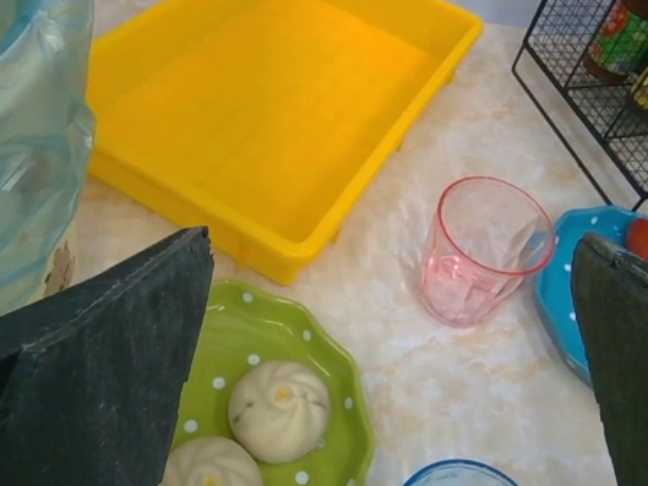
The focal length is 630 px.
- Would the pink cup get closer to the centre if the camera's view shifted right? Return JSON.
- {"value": "yes"}
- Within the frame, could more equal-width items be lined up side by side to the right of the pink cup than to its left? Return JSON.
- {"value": "no"}
